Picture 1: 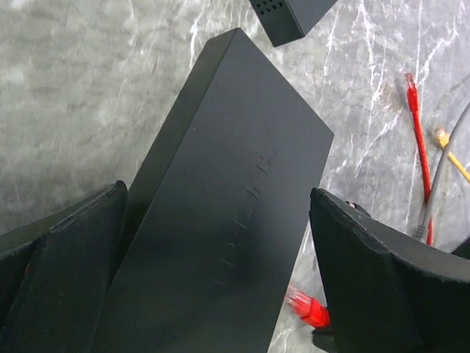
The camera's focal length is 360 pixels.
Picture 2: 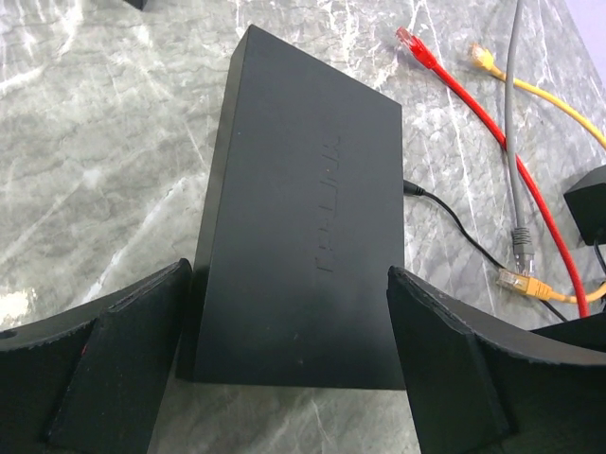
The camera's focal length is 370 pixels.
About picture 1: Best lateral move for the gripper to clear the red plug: left.
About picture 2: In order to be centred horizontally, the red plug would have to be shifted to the left.
